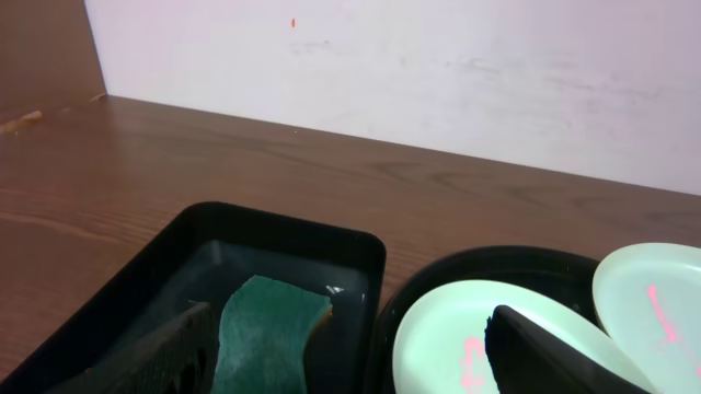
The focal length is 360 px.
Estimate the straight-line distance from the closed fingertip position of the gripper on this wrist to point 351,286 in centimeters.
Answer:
23.0

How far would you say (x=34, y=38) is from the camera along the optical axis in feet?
1.67

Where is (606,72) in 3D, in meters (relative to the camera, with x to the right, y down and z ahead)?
(0.362, -0.180, 0.503)

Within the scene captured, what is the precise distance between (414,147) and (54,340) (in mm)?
511

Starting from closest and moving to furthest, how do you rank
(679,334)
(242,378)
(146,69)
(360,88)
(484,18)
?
1. (242,378)
2. (679,334)
3. (484,18)
4. (360,88)
5. (146,69)

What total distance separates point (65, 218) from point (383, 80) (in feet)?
1.44

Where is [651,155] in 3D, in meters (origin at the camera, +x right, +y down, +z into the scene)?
(0.469, -0.066, 0.553)

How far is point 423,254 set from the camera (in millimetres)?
373

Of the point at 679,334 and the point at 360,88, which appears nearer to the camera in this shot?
the point at 679,334

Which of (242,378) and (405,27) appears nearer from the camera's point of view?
(242,378)

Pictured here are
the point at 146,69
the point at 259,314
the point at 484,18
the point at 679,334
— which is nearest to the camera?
the point at 259,314

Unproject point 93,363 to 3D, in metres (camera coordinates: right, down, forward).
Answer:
(-0.174, 0.111, 0.235)

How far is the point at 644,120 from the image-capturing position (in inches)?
20.86

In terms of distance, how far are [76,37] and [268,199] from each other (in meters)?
0.46

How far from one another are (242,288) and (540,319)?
0.24 m

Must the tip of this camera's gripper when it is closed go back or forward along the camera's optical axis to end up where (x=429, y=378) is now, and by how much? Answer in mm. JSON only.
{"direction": "forward", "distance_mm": 153}

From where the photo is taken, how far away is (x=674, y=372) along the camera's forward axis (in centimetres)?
27.0

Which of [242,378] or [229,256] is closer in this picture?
[242,378]

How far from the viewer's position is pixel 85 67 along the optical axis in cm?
59.4

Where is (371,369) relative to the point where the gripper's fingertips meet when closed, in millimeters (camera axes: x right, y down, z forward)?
(13, 77, 134)

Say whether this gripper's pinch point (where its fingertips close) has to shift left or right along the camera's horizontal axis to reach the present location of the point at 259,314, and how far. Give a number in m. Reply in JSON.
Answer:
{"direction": "left", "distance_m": 0.065}

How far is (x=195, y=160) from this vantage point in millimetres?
484

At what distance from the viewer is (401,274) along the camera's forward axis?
345 millimetres

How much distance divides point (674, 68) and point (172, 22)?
0.74m

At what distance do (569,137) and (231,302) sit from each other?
0.55 m

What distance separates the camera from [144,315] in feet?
0.89

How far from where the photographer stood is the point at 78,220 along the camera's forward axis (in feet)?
1.17
